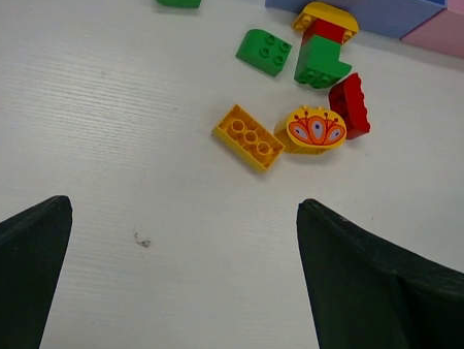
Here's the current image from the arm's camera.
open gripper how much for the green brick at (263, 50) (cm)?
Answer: 4.8
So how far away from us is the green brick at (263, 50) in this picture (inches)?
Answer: 15.6
